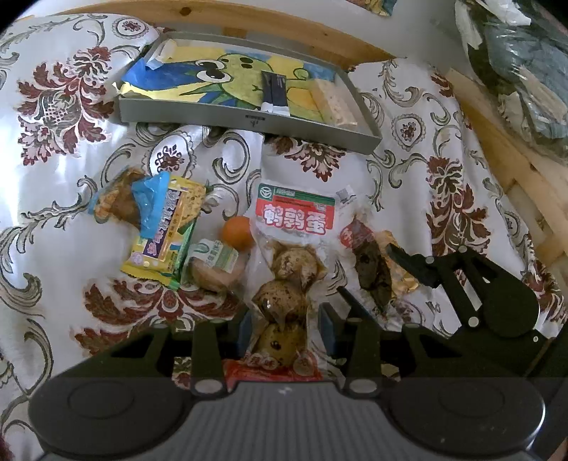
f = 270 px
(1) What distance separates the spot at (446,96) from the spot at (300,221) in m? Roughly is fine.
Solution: 0.42 m.
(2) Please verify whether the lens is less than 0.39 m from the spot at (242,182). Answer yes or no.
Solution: Yes.
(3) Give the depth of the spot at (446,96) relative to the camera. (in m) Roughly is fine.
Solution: 0.36 m.
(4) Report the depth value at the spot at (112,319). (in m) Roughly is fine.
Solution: 0.17 m.
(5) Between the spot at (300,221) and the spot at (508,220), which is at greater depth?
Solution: The spot at (508,220).
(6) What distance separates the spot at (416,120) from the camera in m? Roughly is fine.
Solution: 0.36 m.
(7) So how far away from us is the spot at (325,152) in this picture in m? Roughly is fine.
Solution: 0.33 m.
